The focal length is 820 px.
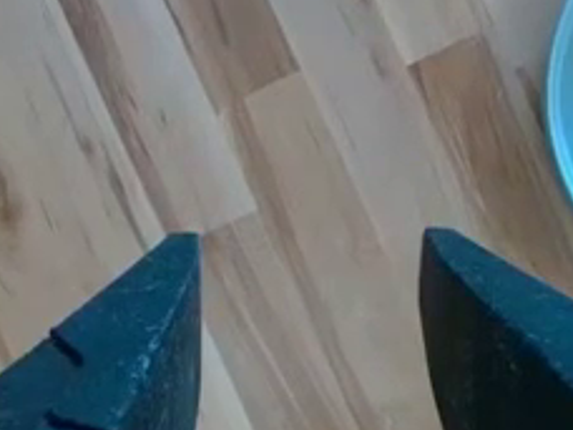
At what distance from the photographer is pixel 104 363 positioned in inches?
2.73

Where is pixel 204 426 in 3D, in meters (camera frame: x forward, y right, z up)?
(0.386, -0.038, -0.096)

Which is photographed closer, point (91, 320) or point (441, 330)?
point (91, 320)

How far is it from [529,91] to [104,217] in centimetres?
20.2

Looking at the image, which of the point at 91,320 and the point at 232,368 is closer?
the point at 91,320

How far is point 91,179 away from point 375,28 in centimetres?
14.7

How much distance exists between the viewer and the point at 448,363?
98 millimetres

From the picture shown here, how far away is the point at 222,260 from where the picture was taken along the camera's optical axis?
0.378m

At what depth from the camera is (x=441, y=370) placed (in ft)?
0.327

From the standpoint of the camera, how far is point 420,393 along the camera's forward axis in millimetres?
388

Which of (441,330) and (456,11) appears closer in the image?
(441,330)

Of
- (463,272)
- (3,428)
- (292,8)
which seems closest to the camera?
(3,428)

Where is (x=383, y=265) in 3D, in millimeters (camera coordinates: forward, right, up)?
(381, 43, -22)

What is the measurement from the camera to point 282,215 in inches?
14.85

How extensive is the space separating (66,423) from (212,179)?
1.037 ft

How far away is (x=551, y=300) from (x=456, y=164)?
0.973 feet

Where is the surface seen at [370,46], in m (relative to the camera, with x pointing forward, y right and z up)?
(0.370, 0.038, 0.077)

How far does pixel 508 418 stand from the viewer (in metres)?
0.083

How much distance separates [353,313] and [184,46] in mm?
144

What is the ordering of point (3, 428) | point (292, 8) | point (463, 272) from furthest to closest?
1. point (292, 8)
2. point (463, 272)
3. point (3, 428)

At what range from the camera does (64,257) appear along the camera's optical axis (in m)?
0.376

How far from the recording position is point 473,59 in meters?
0.373

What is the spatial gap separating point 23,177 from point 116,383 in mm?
324
